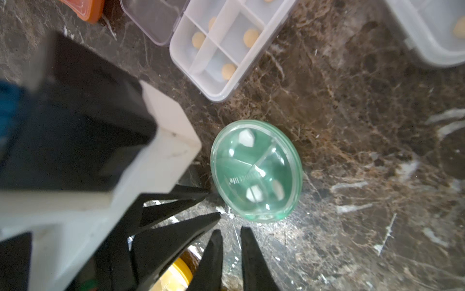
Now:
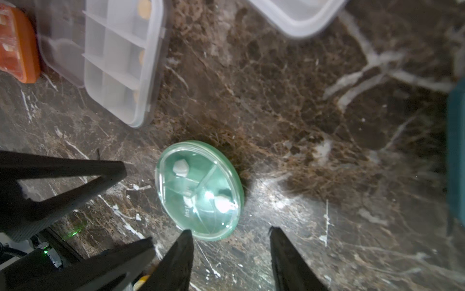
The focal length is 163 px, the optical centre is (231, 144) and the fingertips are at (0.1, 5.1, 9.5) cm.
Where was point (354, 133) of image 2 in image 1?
[444, 160]
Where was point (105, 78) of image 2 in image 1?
[204, 44]
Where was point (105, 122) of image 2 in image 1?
[167, 87]
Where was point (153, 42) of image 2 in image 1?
[274, 25]
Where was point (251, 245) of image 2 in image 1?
[297, 241]
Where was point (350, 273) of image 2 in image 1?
[393, 284]
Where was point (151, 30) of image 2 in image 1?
[278, 12]
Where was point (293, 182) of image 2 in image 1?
[366, 191]
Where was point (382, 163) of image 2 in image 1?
[461, 192]
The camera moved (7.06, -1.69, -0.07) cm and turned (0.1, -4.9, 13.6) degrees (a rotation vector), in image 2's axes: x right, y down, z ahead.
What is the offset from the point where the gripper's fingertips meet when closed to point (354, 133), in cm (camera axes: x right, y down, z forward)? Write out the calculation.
In image 1: (444, 160)
Lens distortion: small
With the camera's turn undone = (444, 160) rotated by (-0.1, 4.9, -13.6) degrees = (484, 103)
Parallax in x = 484 - 354 = 130 px
Pixels from centre = 484 - 231 = 253 px
Depth = (focal length * move right - pixels from centre * move ahead) / parallax = (163 * 7.06 - 253 * (-0.07)) / 130 = (1150.78 - (-17.71)) / 130 = 1168.49 / 130 = 9.0 cm
Right of the camera = (x - centre x) * depth / focal length = (354 - 231) * 9.0 / 163 = 6.8 cm
Down from the camera = (y - centre y) * depth / focal length = (133 - 144) * 9.0 / 163 = -0.6 cm
From the fingertips = (right, down, depth) - fingertips = (6.8, -0.6, 9.0) - (0.1, 5.1, 9.5) = (6.7, -5.7, -0.5) cm
Between the fingers? no
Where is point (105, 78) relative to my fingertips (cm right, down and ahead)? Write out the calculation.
In image 1: (204, 44)
Lens distortion: small
With the camera's turn undone = (204, 44) rotated by (-0.1, 4.9, -13.6) degrees = (196, 53)
Parallax in x = 196 - 105 = 91 px
Pixels from centre = 196 - 231 = -35 px
Depth = (focal length * move right - pixels from centre * move ahead) / parallax = (163 * 7.06 - (-35) * (-0.07)) / 91 = (1150.78 - 2.45) / 91 = 1148.33 / 91 = 12.6 cm
Right of the camera: about -9.8 cm
Down from the camera: about -4.7 cm
From the fingertips = (right, down, depth) - fingertips = (-9.8, -4.7, 12.6) - (0.1, 5.1, 9.5) = (-9.9, -9.8, 3.1) cm
Between the fingers? no
